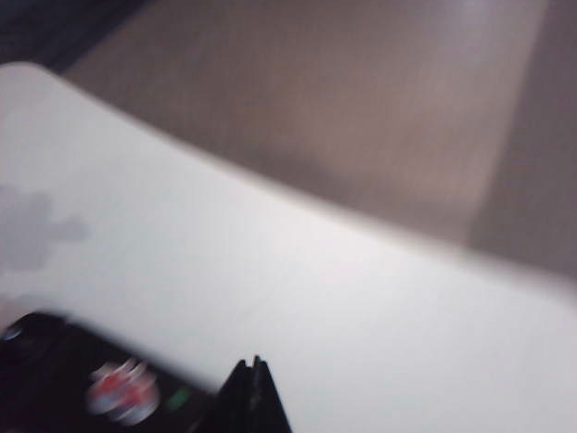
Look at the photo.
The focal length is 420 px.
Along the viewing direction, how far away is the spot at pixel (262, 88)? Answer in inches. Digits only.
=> 56.6
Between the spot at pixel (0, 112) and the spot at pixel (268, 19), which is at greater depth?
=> spot at pixel (268, 19)
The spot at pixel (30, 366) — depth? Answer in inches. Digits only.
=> 11.5
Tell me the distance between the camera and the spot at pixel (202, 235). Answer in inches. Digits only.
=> 15.8
